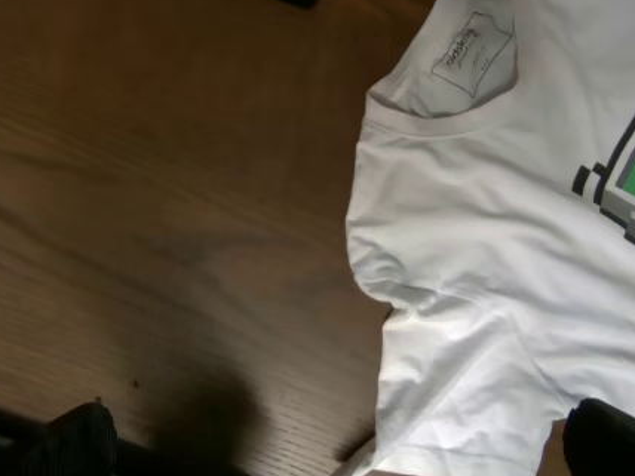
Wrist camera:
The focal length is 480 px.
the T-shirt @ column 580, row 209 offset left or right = 178 mm to the right
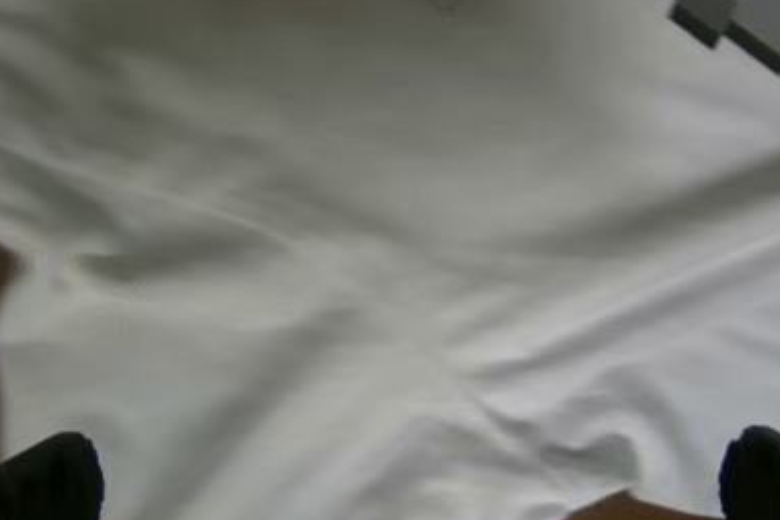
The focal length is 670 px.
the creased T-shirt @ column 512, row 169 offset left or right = 29 mm to the right
